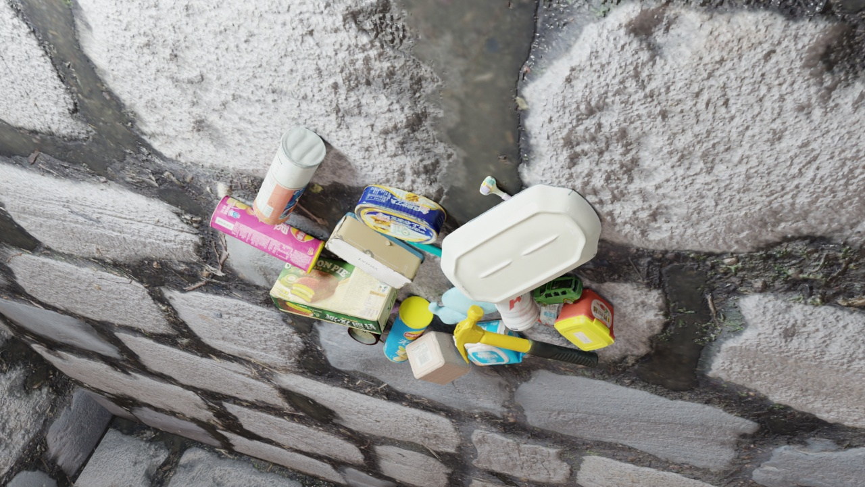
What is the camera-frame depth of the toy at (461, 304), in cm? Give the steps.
Edge pixels: (428, 306), (497, 310)
Physical size across the view ≈ 13.2 cm
Apparent size = sqrt((497 - 428)^2 + (310 - 306)^2) = 69 px
Focal length ≈ 620 px
Depth = focal length * physical size / apparent size = 620 * 13.2 / 69 = 118.6 cm
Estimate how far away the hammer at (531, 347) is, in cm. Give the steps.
Edge pixels: (467, 312), (596, 364)
Physical size across the view ≈ 27.0 cm
Apparent size = sqrt((596 - 467)^2 + (364 - 312)^2) = 139 px
Depth = focal length * physical size / apparent size = 620 * 27.0 / 139 = 120.4 cm
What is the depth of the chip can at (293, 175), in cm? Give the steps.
Edge pixels: (313, 131), (259, 220)
Physical size across the view ≈ 17.4 cm
Apparent size = sqrt((313 - 259)^2 + (220 - 131)^2) = 104 px
Depth = focal length * physical size / apparent size = 620 * 17.4 / 104 = 103.7 cm
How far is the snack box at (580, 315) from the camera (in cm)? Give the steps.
Edge pixels: (586, 288), (586, 351)
Physical size across the view ≈ 11.0 cm
Apparent size = 351 - 288 = 63 px
Depth = focal length * physical size / apparent size = 620 * 11.0 / 63 = 108.3 cm
